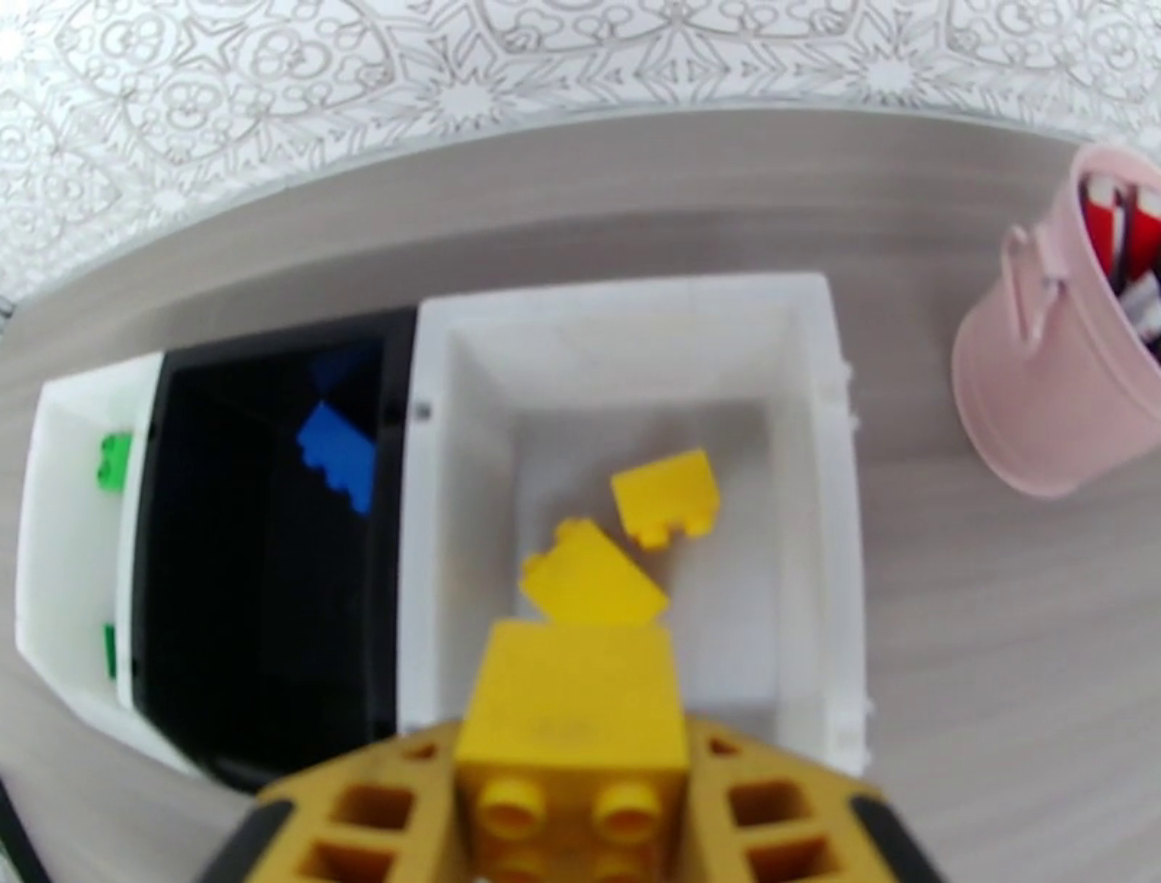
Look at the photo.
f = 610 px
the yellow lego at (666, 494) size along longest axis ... 0.032 m
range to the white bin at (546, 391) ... 0.219 m
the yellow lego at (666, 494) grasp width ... 0.022 m
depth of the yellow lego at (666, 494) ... 0.193 m
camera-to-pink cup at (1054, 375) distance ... 0.140 m
